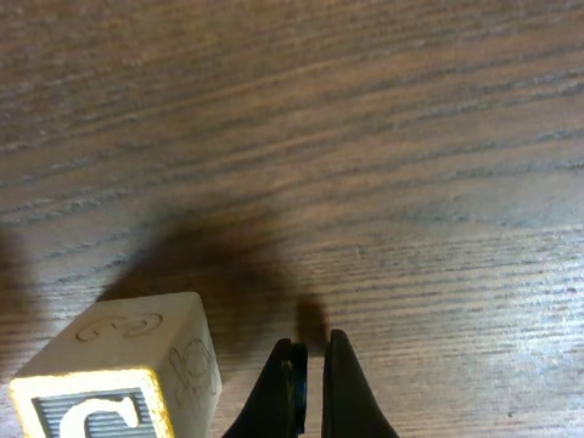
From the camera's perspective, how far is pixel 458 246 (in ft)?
0.303

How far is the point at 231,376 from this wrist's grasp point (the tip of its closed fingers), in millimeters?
22

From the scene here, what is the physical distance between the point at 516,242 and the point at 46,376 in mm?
102

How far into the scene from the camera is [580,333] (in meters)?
0.096

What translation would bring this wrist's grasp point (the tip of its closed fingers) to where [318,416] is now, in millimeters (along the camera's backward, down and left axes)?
(-13, 21, -6)

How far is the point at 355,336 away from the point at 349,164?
0.044m

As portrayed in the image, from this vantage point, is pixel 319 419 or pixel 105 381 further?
pixel 319 419

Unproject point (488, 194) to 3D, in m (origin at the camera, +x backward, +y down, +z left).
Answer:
(-0.088, -0.006, -0.045)

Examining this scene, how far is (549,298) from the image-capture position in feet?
0.310

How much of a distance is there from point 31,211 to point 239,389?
0.229ft

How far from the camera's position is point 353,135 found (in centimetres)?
8.7

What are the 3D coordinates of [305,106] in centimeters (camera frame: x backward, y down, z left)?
(-8.6, -2.4, -0.3)

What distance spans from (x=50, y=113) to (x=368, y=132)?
0.235ft

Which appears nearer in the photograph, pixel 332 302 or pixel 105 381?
pixel 105 381

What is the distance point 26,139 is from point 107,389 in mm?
60

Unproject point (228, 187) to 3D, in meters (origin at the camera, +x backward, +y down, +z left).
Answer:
(-0.092, -0.007, 0.015)

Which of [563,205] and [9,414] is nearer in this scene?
[563,205]

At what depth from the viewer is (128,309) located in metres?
0.095

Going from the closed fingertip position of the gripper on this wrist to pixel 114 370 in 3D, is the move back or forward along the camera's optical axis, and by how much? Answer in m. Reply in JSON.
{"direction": "back", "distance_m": 0.023}

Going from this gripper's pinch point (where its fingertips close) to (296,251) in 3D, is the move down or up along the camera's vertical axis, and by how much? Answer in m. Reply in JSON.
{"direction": "up", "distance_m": 0.026}

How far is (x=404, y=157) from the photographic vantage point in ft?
0.287

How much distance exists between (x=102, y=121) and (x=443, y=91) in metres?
0.075

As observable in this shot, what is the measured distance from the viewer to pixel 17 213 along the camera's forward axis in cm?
9.7

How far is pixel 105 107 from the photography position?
8.9cm

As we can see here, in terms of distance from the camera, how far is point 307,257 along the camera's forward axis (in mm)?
95
